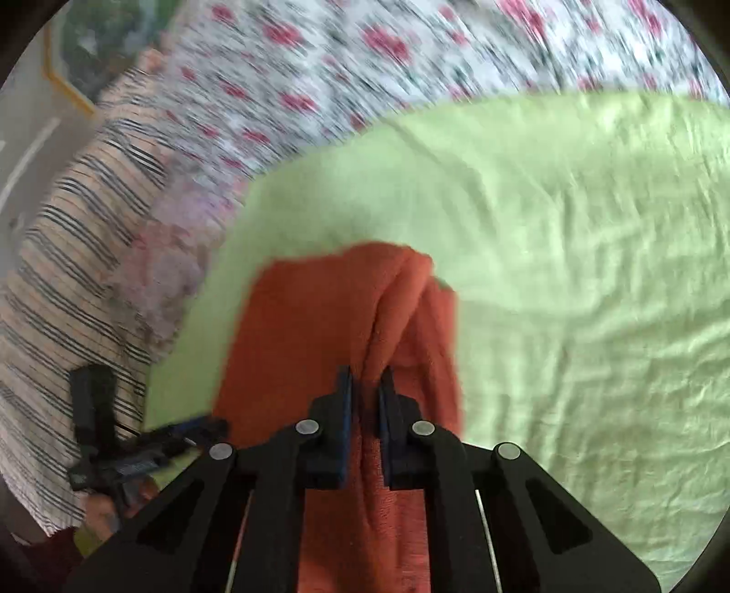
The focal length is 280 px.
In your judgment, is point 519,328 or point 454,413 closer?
point 454,413

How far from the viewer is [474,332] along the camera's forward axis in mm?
178

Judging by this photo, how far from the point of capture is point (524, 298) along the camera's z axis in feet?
0.555

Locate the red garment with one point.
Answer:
(318,320)

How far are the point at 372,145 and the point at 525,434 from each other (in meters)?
0.321

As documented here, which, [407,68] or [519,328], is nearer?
[519,328]

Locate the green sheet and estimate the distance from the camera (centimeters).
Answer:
(570, 273), 15.1 centimeters

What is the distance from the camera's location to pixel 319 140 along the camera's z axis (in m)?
0.363

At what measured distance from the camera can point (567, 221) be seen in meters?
0.155

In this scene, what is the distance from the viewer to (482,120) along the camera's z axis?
0.688 ft

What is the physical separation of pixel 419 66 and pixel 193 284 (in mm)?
559

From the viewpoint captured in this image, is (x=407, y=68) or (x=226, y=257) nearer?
(x=407, y=68)

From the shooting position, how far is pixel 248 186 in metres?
0.494

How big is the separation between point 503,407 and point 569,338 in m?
0.062

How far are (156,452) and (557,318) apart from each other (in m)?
0.276

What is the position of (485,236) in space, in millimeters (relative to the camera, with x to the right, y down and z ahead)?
(90, -46, 190)

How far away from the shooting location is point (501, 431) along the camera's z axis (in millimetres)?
144

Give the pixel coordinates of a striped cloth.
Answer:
(60, 273)

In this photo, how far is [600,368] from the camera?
122 mm

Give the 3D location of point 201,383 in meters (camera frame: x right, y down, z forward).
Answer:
(-0.250, 0.130, 0.367)
